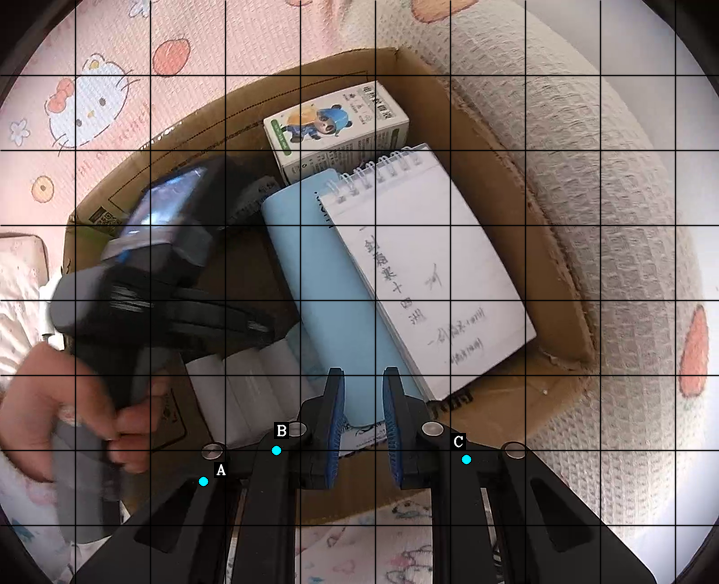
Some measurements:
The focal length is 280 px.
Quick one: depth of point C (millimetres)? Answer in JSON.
{"result_mm": 61}
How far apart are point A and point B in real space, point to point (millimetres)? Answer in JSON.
{"result_mm": 22}
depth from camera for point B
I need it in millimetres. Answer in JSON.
{"result_mm": 64}
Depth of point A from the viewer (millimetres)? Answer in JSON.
{"result_mm": 50}
